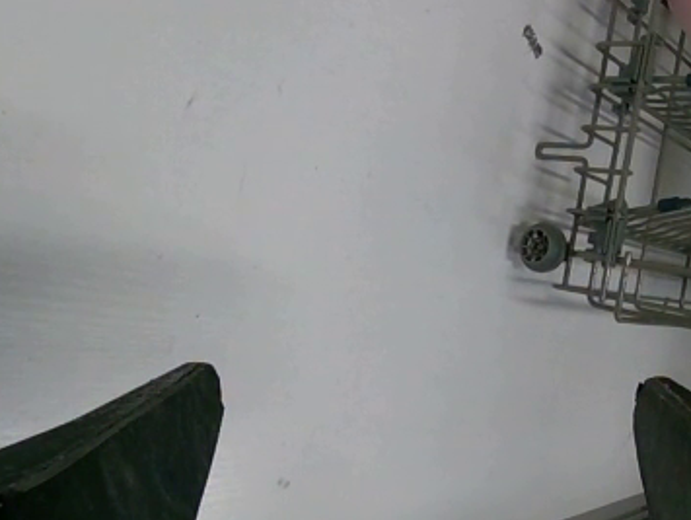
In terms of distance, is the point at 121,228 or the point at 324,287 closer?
the point at 121,228

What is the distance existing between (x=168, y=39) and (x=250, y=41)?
0.043 metres

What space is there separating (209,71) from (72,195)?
8.3 cm

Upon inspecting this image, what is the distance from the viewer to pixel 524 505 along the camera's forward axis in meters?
0.637

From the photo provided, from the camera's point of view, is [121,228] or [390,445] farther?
[390,445]

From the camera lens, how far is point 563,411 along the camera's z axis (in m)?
0.657

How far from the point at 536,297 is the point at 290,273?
25.4cm

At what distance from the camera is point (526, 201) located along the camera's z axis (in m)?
0.558

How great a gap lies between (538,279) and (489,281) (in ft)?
0.221

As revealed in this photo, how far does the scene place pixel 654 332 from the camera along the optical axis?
776mm

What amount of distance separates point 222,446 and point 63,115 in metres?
0.177

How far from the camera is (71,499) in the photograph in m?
0.098

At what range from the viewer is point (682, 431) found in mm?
111

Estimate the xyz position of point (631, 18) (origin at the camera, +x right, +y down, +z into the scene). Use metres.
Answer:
(0.218, -0.185, 0.568)

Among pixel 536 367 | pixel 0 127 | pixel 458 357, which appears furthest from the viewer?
pixel 536 367

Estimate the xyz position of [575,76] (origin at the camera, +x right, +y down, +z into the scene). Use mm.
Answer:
(177, -141, 578)

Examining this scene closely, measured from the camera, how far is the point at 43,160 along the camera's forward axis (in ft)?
1.033

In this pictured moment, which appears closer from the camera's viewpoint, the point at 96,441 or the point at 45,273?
the point at 96,441

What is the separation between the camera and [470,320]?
533 millimetres

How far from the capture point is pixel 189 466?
0.139 meters

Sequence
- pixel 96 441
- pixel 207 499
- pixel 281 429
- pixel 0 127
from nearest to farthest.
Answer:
pixel 96 441
pixel 0 127
pixel 207 499
pixel 281 429

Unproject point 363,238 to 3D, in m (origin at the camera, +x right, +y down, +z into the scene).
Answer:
(0.011, -0.012, 0.444)

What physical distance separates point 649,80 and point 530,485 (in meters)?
0.350
